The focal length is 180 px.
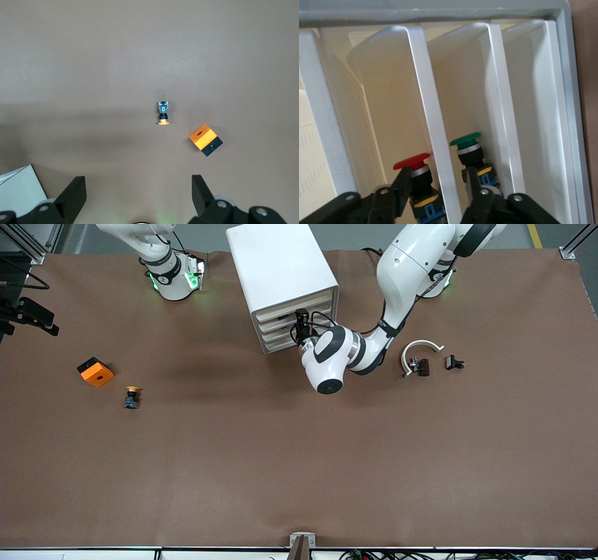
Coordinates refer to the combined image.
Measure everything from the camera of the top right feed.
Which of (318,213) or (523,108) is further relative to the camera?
(523,108)

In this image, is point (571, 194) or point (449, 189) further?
point (571, 194)

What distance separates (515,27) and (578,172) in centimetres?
16.4

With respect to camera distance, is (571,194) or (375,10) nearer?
(375,10)

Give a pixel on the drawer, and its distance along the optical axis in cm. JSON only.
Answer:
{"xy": [434, 121], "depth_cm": 13.2}

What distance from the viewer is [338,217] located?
94 mm

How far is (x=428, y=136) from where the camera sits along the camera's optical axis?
0.449 feet

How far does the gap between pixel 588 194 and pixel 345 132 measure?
0.24 metres

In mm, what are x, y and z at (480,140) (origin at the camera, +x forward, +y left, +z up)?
(209, -35, -31)

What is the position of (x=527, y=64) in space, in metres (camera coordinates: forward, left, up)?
(0.206, -0.089, 0.057)

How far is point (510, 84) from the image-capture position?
23.6 cm

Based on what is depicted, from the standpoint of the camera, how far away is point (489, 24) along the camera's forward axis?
14.8 centimetres

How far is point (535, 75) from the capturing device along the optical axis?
7.82 inches

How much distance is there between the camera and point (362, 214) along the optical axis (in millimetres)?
104

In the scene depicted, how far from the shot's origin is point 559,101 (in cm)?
18.2

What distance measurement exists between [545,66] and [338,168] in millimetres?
201

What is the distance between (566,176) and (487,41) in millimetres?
163

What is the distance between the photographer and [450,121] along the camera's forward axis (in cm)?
27.6
